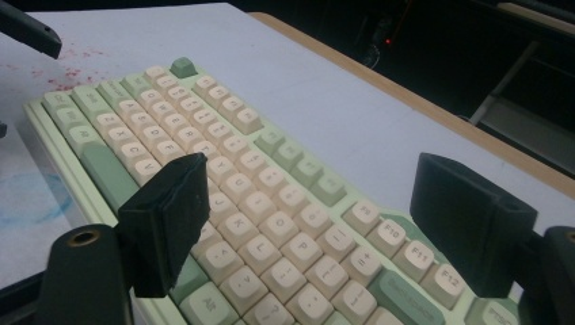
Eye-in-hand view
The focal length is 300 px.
Tell me how far into the scene the spot at pixel (153,149) sits, measured from the camera. (Unit: cm) No need to be exact. Just the number.
Answer: 20
Tell me how far into the scene the spot at pixel (387,302) sits, measured from the camera. (Unit: cm) No need to be exact. Just the number.
Answer: 15
Tell me how far into the scene the spot at pixel (303,111) sits, measured from the camera. (Unit: cm) No need to be exact. Just the number.
Answer: 32
Tell me how far into the scene the spot at pixel (144,83) sits, measured from the camera. (Unit: cm) No need to be exact. Just the number.
Answer: 24
Tell me how far into the scene the spot at pixel (208,309) sits, measured from the camera. (Unit: cm) No need to be exact. Just the number.
Answer: 13
Tell me how far into the scene the spot at pixel (247,214) sits, measured from the camera. (Unit: cm) No need to be exact. Just the number.
Answer: 17
What distance is the spot at pixel (376,132) from the camera at in cm? No need to be exact. Just the number.
Answer: 32
